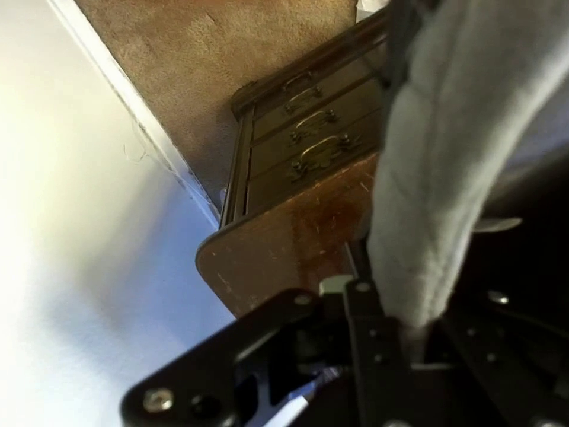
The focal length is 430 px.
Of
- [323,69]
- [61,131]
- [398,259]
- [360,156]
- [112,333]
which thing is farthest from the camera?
[323,69]

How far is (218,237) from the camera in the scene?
0.444 m

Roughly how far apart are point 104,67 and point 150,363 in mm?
738

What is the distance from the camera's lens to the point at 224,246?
445 mm

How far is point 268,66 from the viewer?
1124 mm

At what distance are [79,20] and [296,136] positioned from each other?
727mm

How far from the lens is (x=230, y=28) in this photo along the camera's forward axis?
1079 mm

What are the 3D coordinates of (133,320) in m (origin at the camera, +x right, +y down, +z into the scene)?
(-0.250, 0.178, 0.727)

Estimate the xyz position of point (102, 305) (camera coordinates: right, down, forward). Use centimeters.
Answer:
(-27.9, 14.1, 67.5)

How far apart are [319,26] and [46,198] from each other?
753 millimetres

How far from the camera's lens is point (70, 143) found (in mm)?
796

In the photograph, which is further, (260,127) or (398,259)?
(260,127)

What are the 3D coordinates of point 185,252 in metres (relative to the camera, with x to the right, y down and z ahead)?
(-0.229, 0.091, 1.017)

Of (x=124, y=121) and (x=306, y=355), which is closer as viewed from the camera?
(x=306, y=355)

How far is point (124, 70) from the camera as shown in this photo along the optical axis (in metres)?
1.120

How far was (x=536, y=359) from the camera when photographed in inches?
4.26

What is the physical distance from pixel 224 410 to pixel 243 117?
933 mm

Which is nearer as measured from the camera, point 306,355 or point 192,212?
point 306,355

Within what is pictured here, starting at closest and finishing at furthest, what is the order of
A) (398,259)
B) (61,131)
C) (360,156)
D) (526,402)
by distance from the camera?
(526,402) → (398,259) → (360,156) → (61,131)

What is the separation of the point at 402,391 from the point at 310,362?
0.049m

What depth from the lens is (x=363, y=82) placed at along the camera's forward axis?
0.691 meters

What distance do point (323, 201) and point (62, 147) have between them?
0.558 meters

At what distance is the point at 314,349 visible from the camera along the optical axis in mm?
122
